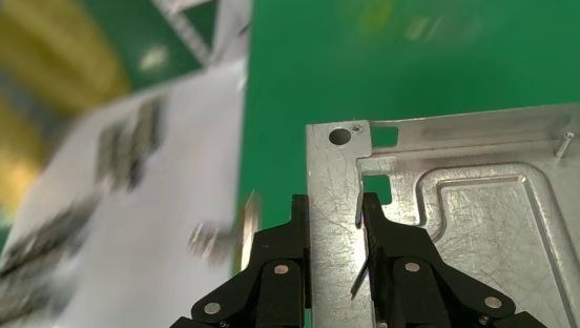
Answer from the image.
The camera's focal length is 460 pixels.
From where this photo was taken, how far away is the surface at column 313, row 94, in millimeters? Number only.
477
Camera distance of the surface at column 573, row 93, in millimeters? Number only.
371
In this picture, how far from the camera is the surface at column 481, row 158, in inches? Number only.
7.6
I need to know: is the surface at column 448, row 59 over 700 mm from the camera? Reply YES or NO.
NO
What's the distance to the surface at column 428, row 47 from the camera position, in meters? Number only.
0.457
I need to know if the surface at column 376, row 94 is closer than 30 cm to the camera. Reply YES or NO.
NO
